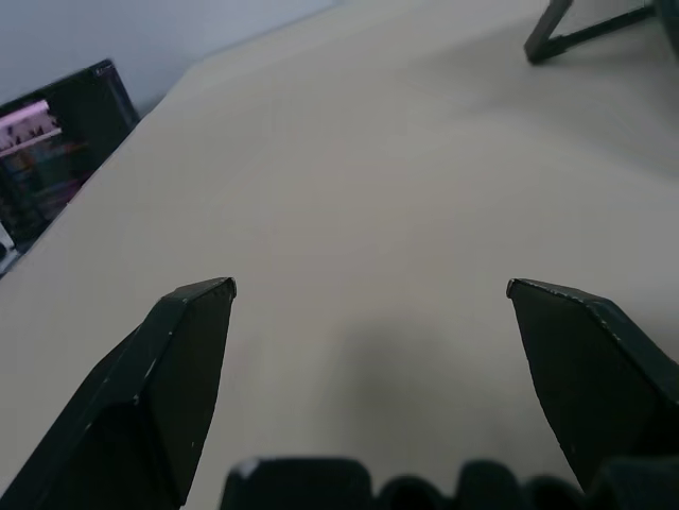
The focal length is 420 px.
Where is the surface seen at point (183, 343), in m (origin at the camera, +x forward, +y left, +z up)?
(0.070, 0.026, -0.015)

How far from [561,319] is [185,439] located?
2.86 inches

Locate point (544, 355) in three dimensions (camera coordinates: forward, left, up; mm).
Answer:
(88, -43, -21)

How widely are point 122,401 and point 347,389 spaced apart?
6.6 cm

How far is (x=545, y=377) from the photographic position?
8.7 cm

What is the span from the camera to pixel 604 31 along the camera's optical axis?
0.734 feet

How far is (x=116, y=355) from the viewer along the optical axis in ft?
0.212

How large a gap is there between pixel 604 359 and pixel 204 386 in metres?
0.072

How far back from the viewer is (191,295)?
0.260ft

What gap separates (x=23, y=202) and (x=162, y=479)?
86.8 centimetres

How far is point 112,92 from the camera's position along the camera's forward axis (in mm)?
652

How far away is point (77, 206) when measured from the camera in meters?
0.377

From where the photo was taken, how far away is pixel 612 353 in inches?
2.63

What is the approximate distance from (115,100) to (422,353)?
0.718 meters

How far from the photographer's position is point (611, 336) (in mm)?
68

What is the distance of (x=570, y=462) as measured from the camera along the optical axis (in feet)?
0.255

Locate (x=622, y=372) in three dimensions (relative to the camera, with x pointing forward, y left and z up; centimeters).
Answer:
(6.5, -4.5, -1.8)
